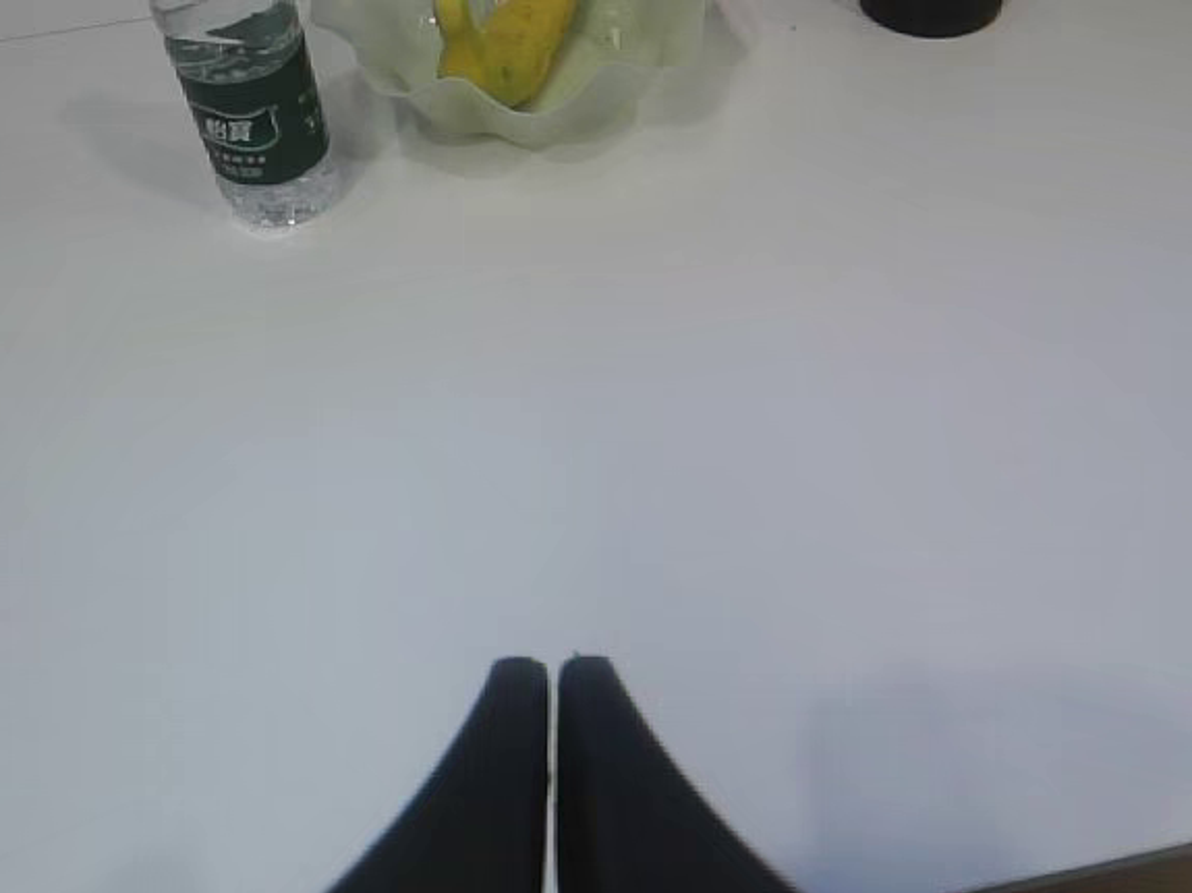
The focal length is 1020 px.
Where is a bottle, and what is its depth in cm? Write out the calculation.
Position in the image: (237, 52)
Edge pixels: (197, 122), (313, 78)
Size in the image = sqrt((313 - 197)^2 + (122 - 78)^2) = 124 px
Actual size: about 5.6 cm
Depth = focal length * actual size / size in the image = 1020 * 5.6 / 124 = 46.1 cm
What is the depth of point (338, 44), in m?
0.60
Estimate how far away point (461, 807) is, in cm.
8.5
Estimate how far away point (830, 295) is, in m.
0.46
